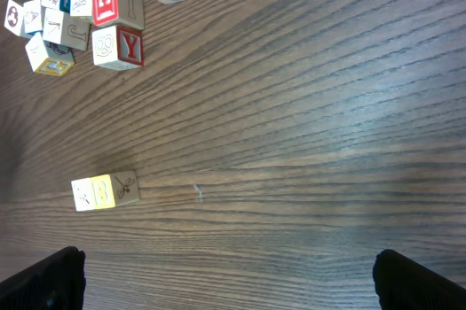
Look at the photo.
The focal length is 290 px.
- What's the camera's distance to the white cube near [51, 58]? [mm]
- 289 mm
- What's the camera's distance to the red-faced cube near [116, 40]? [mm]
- 238 mm
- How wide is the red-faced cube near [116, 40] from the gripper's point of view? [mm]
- 42 mm
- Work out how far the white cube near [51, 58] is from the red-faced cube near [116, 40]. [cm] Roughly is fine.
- 10 cm
